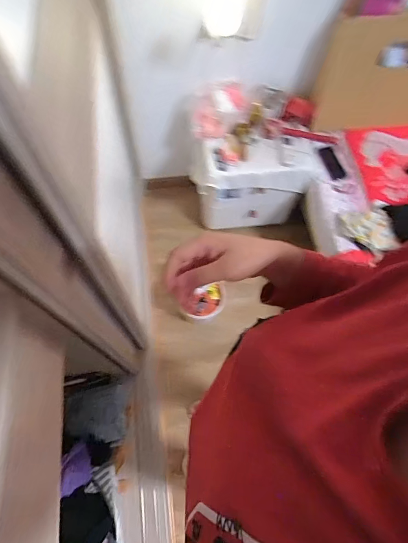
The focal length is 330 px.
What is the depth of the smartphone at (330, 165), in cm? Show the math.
Opposite edges: (323, 147), (340, 179)
True span across the line of sight ≈ 15.0 cm
Span in pixels = √((340 − 323)² + (179 − 147)²) = 36 px
Distance from the camera = focal length × true span / span in pixels = 330 × 15.0 / 36 = 137.5 cm
